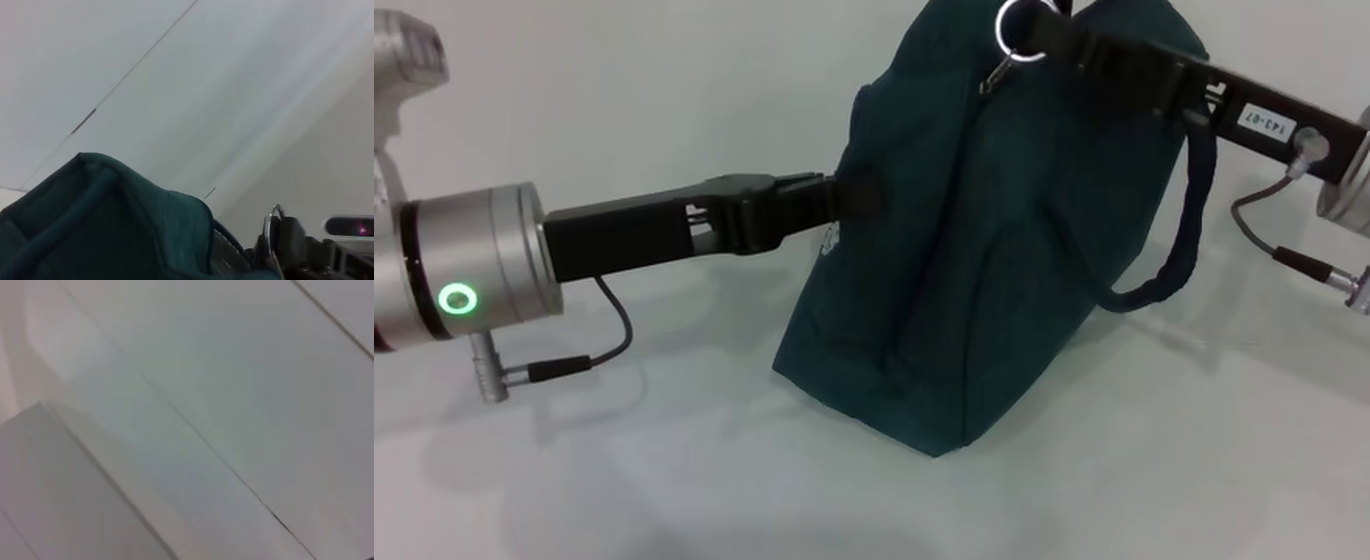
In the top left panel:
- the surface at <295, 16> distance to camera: 82.7 cm.
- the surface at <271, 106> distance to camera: 108.8 cm.
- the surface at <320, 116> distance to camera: 151.9 cm.
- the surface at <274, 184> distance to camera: 151.2 cm.
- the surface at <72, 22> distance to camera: 47.3 cm.
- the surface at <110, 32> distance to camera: 52.3 cm.
